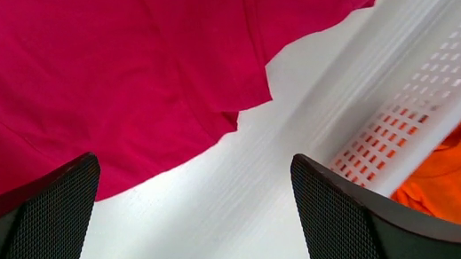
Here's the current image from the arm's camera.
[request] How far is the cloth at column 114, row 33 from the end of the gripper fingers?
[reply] 159 mm
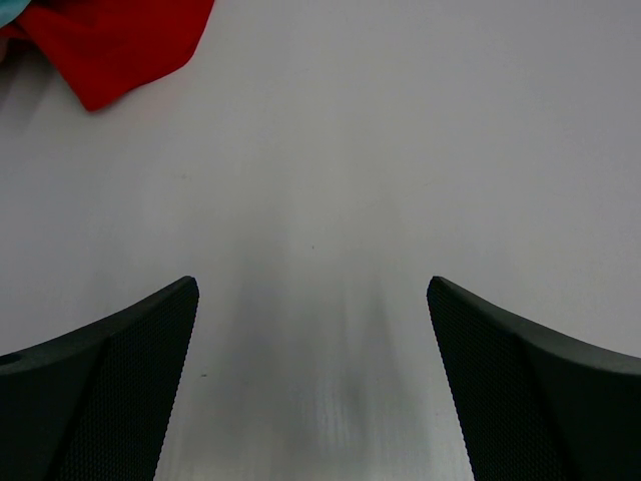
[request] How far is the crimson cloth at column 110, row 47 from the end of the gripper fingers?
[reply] 185 mm
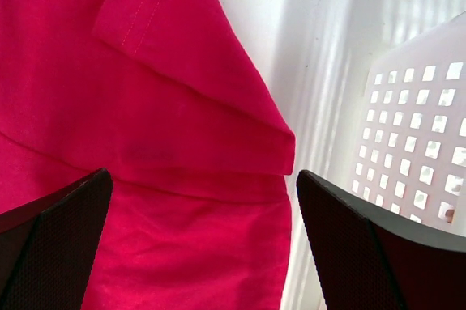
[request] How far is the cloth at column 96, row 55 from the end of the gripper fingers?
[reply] 80 mm
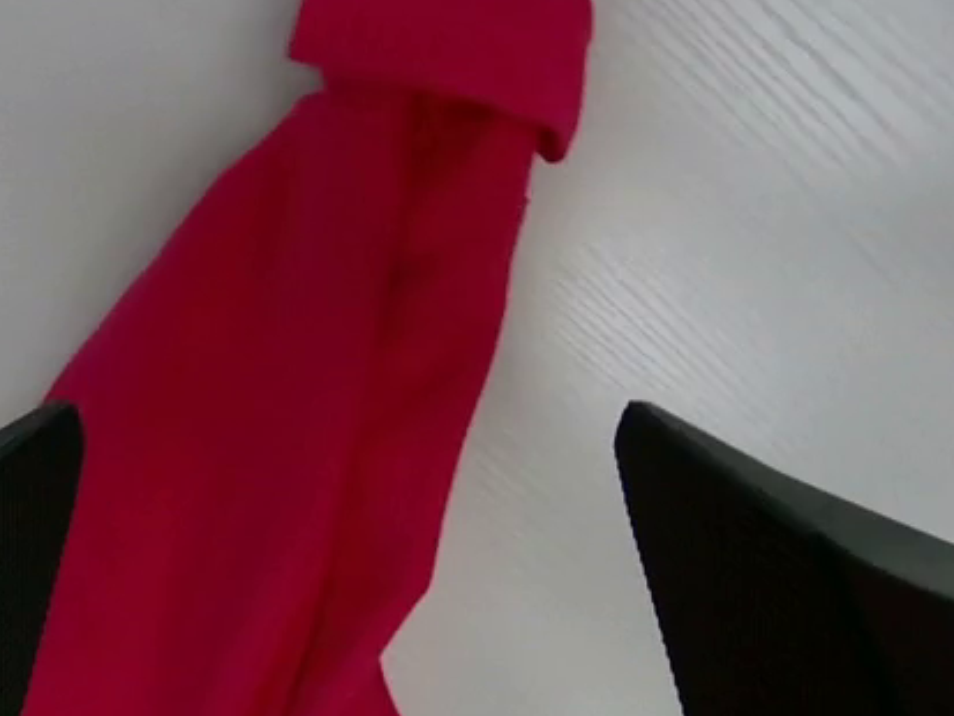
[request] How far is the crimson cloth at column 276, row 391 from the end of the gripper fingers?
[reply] 141 mm
